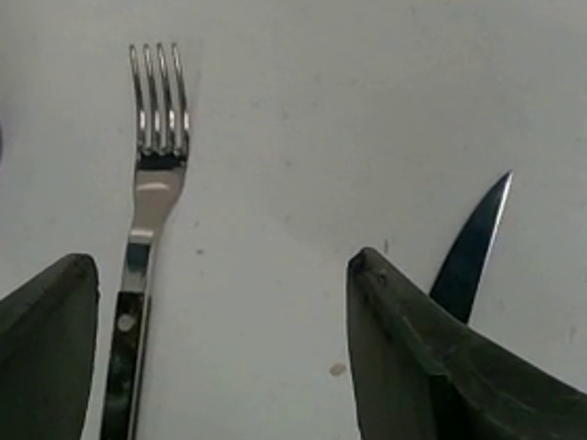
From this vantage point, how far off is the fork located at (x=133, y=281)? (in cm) 32.4
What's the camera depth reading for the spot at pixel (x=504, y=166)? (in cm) 29.0
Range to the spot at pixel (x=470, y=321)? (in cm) 28.4
